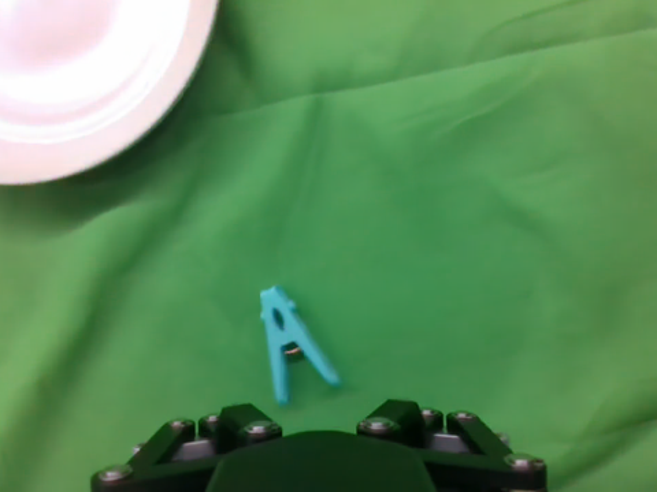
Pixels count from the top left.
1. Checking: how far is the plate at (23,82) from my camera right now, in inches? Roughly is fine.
12 in
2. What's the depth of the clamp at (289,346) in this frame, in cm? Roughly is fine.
30 cm
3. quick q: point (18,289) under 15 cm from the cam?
No
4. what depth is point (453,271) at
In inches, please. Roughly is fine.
12 in
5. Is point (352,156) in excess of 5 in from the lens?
Yes
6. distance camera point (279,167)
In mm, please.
302 mm
